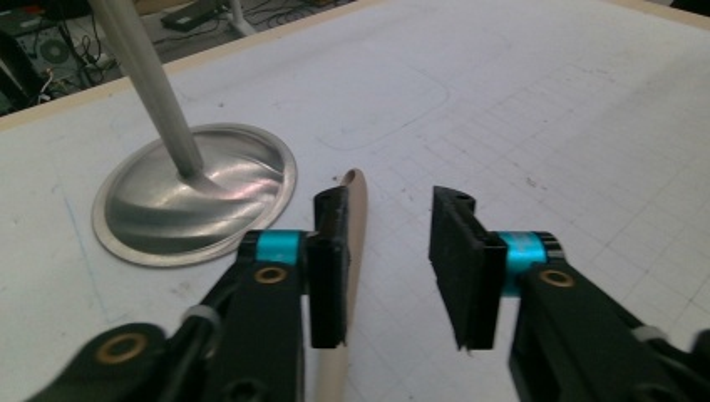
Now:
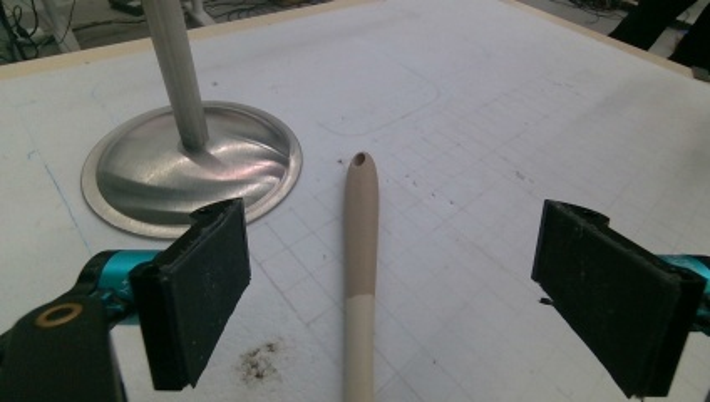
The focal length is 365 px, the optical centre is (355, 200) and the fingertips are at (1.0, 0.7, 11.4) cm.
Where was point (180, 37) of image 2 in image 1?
[156, 76]
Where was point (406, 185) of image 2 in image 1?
[401, 200]
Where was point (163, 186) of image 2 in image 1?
[159, 215]
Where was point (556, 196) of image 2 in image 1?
[572, 205]
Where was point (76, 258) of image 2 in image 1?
[82, 288]
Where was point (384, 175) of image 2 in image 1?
[379, 190]
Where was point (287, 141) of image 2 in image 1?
[282, 160]
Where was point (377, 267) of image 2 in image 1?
[358, 292]
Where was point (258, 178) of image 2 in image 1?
[258, 196]
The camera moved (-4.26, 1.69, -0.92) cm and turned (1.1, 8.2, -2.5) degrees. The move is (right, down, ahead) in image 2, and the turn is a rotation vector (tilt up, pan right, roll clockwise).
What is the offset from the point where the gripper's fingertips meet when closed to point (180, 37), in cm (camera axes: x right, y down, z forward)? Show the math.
Match in image 1: (156, 76)
Lens distortion: small
Corrected for the turn = (156, 76) rotated by (-1.1, -8.2, 2.5) degrees = (90, 62)
Disparity in x = 90 - 180 = -90 px
Pixels from centre = 90 - 355 = -265 px
Depth = (focal length · move right - pixels from centre · move ahead) / disparity = (365 · (-4.26) - (-265) · (-0.92)) / (-90) = (-1554.9 - 243.8) / (-90) = -1798.7 / (-90) = 20.0 cm
Right of the camera ≈ -9.7 cm
Down from the camera ≈ -9.0 cm
Offset = (right, down, depth) - fingertips = (-9.7, -9.0, 20.0) - (1.0, 0.7, 11.4) = (-10.7, -9.7, 8.6) cm
Between the fingers? no
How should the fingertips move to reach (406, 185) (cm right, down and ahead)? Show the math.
Match in image 1: (401, 200)
Lens distortion: small
Corrected for the turn = (401, 200) rotated by (-1.1, -8.2, 2.5) degrees = (348, 208)
Disparity in x = 348 - 406 = -58 px
Pixels from centre = 348 - 355 = -7 px
Depth = (focal length · move right - pixels from centre · move ahead) / disparity = (365 · (-4.26) - (-7) · (-0.92)) / (-58) = (-1554.9 - 6.44) / (-58) = -1561.34 / (-58) = 26.9 cm
Right of the camera = (x - centre x) · depth / focal length = (406 - 355) · 26.9 / 365 = 3.8 cm
Down from the camera = (y - centre y) · depth / focal length = (185 - 200) · 26.9 / 365 = -1.1 cm
Offset = (right, down, depth) - fingertips = (3.8, -1.1, 26.9) - (1.0, 0.7, 11.4) = (2.8, -1.8, 15.5) cm
Between the fingers? no
